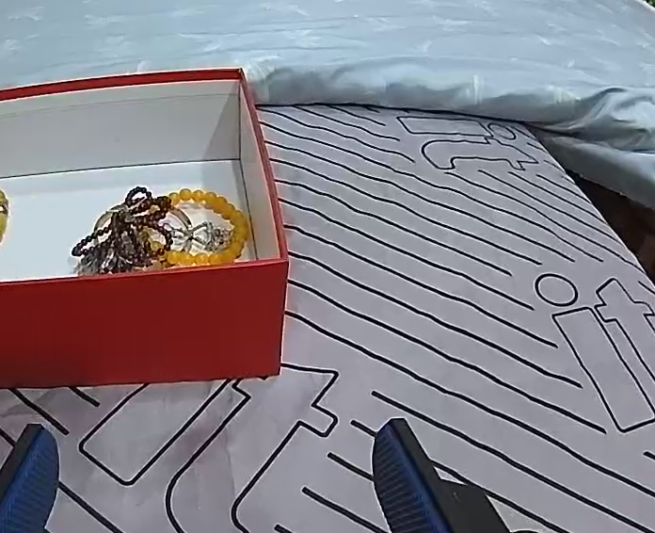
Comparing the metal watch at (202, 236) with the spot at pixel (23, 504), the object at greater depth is the metal watch at (202, 236).
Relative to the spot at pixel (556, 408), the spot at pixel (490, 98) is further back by 8 inches.
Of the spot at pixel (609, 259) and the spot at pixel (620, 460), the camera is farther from the spot at pixel (609, 259).
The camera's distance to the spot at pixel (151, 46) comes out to 17 inches.
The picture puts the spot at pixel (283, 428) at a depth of 9 inches.
